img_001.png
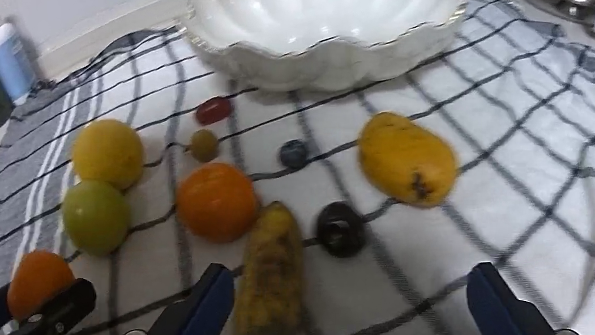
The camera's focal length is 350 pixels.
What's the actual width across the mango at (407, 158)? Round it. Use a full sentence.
Measured across, the mango at (407, 158) comes to 4 cm.
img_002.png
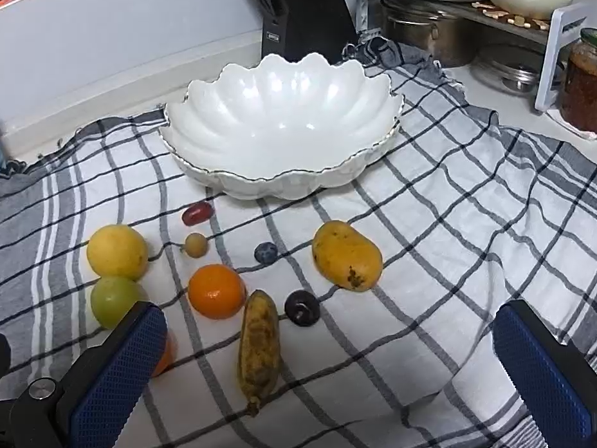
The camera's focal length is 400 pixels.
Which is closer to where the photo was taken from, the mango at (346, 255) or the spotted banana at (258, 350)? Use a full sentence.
When the mango at (346, 255) and the spotted banana at (258, 350) are compared by distance to the camera, the closer is the spotted banana.
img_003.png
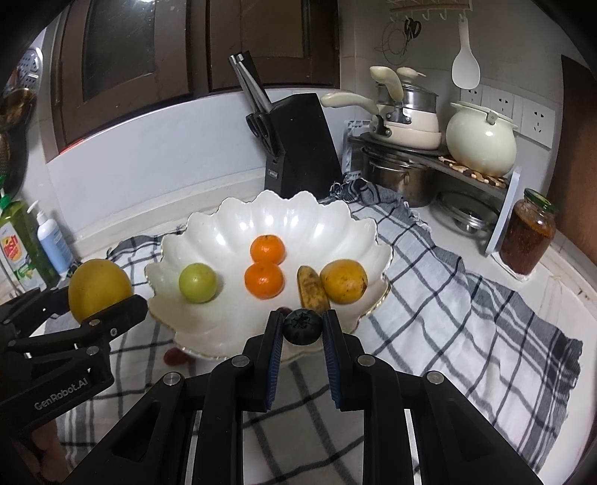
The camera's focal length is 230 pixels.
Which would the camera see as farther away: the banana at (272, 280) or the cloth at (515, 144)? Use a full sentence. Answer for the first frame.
In terms of distance to the camera, between the banana at (272, 280) and the cloth at (515, 144) the larger belongs to the cloth.
